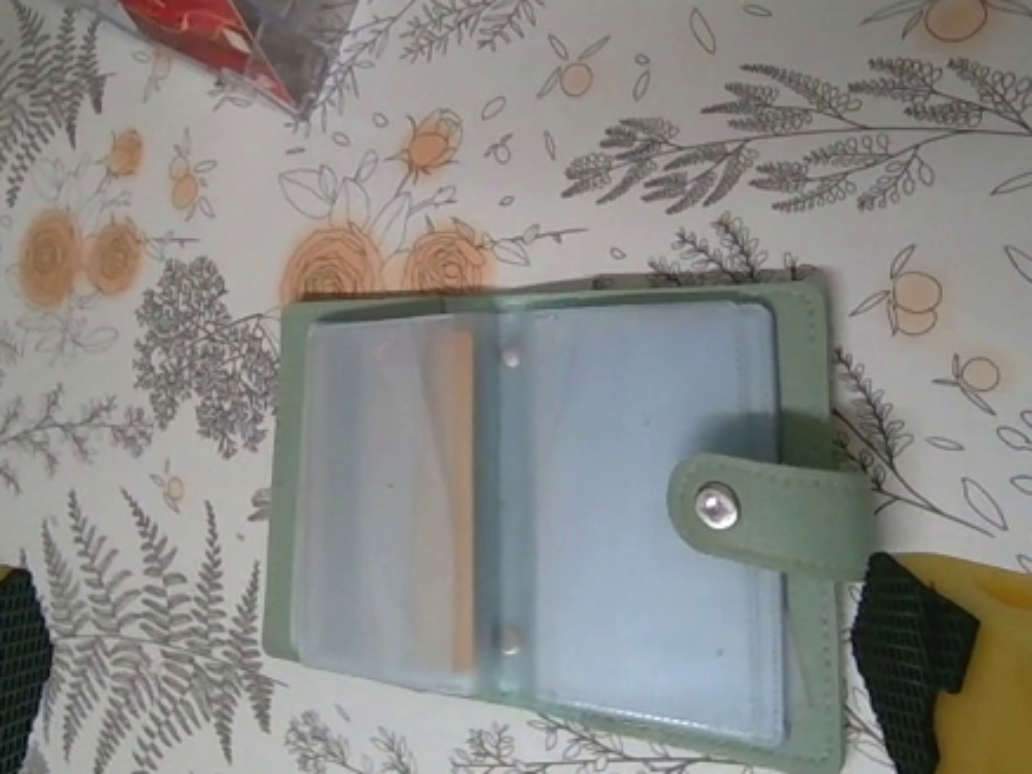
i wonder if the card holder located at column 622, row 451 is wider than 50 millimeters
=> Yep.
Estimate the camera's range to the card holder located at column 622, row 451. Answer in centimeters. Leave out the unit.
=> 21.5
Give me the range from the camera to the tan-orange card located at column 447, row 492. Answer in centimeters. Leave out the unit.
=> 23.4
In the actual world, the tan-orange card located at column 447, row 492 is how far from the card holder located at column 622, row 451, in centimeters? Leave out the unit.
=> 4.7
